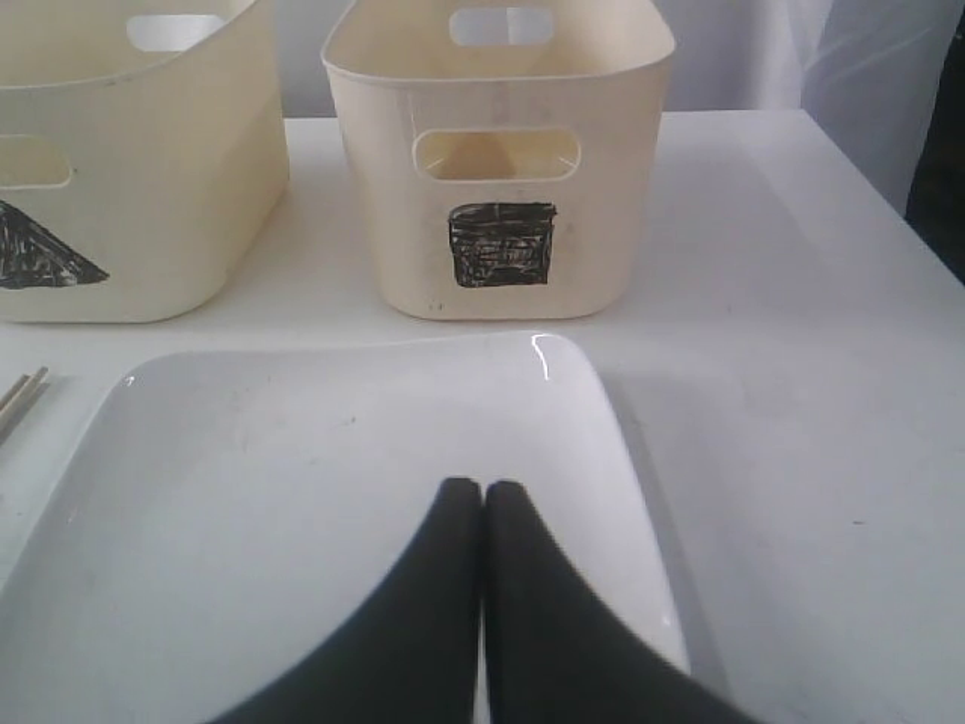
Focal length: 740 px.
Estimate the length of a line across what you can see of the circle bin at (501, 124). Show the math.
Physical size ≈ 15.2 cm
Edges: (350, 159), (652, 159)
Size in the image = 652 - 350 = 302 px
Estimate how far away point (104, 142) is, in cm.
37.7
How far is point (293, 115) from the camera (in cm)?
77.8
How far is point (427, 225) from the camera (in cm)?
38.9
